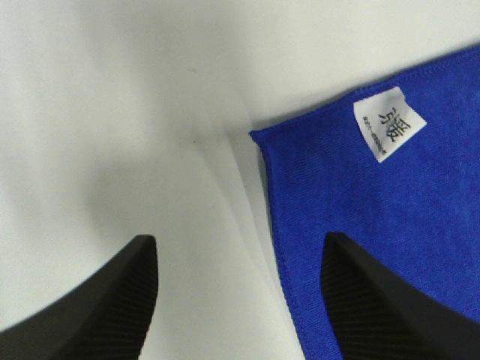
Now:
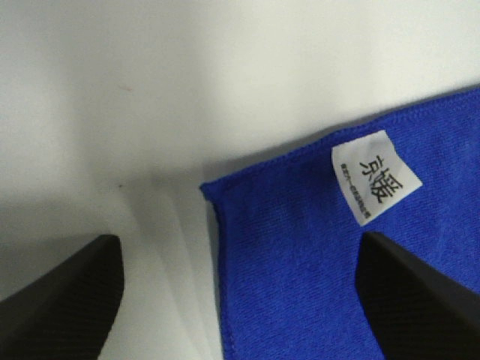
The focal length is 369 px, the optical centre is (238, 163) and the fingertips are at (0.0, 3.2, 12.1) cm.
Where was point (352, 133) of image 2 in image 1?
[369, 91]
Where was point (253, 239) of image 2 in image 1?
[294, 180]
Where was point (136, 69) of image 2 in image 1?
[197, 56]
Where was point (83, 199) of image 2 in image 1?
[168, 154]
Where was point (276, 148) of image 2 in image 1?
[307, 107]
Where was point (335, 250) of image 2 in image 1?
[365, 189]
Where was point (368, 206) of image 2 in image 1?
[384, 146]
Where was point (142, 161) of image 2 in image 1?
[208, 122]
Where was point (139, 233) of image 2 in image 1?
[210, 177]
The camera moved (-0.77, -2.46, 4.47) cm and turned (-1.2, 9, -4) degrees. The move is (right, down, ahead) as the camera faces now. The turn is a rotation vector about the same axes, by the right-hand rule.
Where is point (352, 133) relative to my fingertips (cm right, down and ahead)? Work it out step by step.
In image 1: (369, 91)
Lens distortion: small
With the camera's turn undone = (369, 91) rotated by (1.2, -9, 4) degrees = (312, 93)
Parallax in x = 312 - 352 = -40 px
Pixels from centre = 312 - 238 = 74 px
Depth = (focal length * move right - pixels from centre * move ahead) / parallax = (369 * (-0.77) - 74 * 4.47) / (-40) = (-284.13 - 330.78) / (-40) = -614.91 / (-40) = 15.4 cm
Right of the camera = (x - centre x) * depth / focal length = (352 - 238) * 15.4 / 369 = 4.8 cm
Down from the camera = (y - centre y) * depth / focal length = (133 - 163) * 15.4 / 369 = -1.3 cm
Offset = (right, down, depth) - fingertips = (4.8, -1.3, 15.4) - (0.0, 3.2, 12.1) = (4.8, -4.5, 3.3) cm
Would closing now pinch that exact spot? no
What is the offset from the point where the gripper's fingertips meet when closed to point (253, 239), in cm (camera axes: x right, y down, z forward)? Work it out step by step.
In image 1: (294, 180)
Lens distortion: small
With the camera's turn undone = (294, 180) rotated by (1.2, -9, 4) degrees = (235, 174)
Parallax in y = 174 - 239 = -65 px
Pixels from centre = 174 - 163 = 11 px
Depth = (focal length * move down - pixels from centre * move ahead) / parallax = (369 * (-2.46) - 11 * 4.47) / (-65) = (-907.74 - 49.17) / (-65) = -956.91 / (-65) = 14.7 cm
Right of the camera = (x - centre x) * depth / focal length = (253 - 238) * 14.7 / 369 = 0.6 cm
Down from the camera = (y - centre y) * depth / focal length = (239 - 163) * 14.7 / 369 = 3.0 cm
Offset = (right, down, depth) - fingertips = (0.6, 3.0, 14.7) - (0.0, 3.2, 12.1) = (0.6, -0.2, 2.6) cm
Would closing now pinch that exact spot? no
